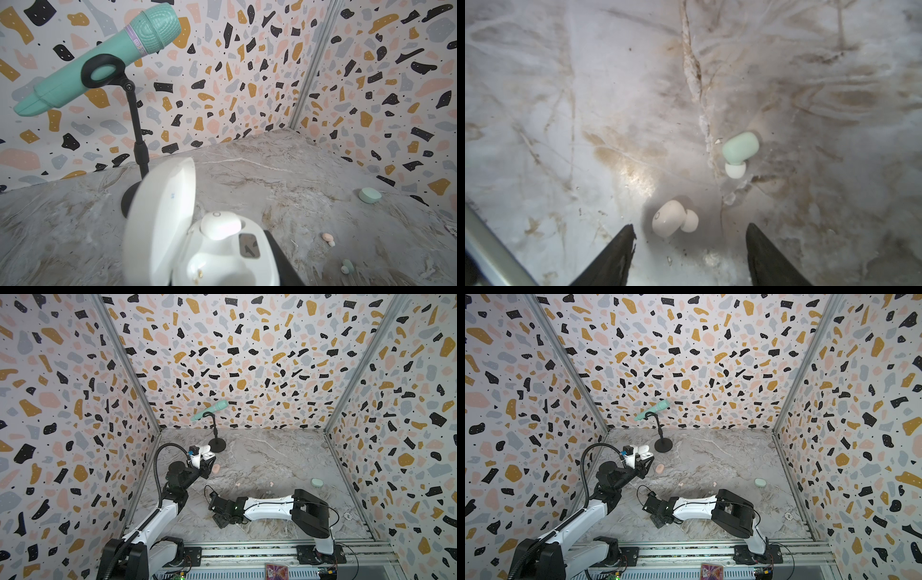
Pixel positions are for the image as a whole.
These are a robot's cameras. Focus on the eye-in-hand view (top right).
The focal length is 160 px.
the mint earbud seen at (740, 148) along-axis offset from the gripper tips: 0.018 m.
the white earbud seen at (669, 219) along-axis offset from the gripper tips: 0.007 m.
the white earbud seen at (669, 219) L-R distance from jaws: 0.012 m left.
left-right and up-down from the gripper axis to the mint earbud seen at (740, 148): 0.030 m right and 0.043 m up.
required vertical gripper shift to the white earbud seen at (669, 219), wrist frame: 0.002 m up.
